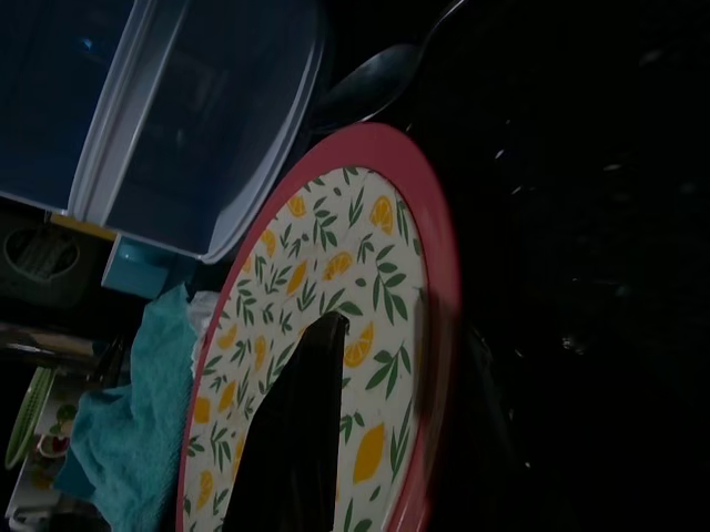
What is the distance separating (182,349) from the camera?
1.032 ft

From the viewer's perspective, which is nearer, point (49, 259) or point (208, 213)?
point (208, 213)

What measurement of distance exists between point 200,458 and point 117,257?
24.4 centimetres

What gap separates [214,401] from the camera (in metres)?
0.231

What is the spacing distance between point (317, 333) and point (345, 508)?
0.062 meters

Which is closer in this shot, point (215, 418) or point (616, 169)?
point (616, 169)

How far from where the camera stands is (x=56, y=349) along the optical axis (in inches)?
18.17

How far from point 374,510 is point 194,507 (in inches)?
5.35

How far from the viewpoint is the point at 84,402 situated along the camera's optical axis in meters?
0.385

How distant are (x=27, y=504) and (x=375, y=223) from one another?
638 mm

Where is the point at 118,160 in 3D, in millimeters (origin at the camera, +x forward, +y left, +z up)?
(251, 135, 61)

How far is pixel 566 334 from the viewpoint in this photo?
102 mm

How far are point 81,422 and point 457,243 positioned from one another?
389 mm

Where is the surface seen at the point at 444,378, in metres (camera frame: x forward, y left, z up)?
(0.093, -0.018, -0.023)

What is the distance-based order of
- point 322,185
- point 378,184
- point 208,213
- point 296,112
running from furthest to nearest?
point 208,213 → point 296,112 → point 322,185 → point 378,184

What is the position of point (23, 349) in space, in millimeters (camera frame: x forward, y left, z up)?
(448, 335, -82)

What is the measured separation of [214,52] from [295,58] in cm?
4.7

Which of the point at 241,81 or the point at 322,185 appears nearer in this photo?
the point at 322,185

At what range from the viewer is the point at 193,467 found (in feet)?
0.740

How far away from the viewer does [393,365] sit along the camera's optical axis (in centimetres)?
12.6

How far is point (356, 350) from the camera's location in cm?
14.7

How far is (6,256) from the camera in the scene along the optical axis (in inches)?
17.00

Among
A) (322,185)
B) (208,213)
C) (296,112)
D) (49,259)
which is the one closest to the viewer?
(322,185)
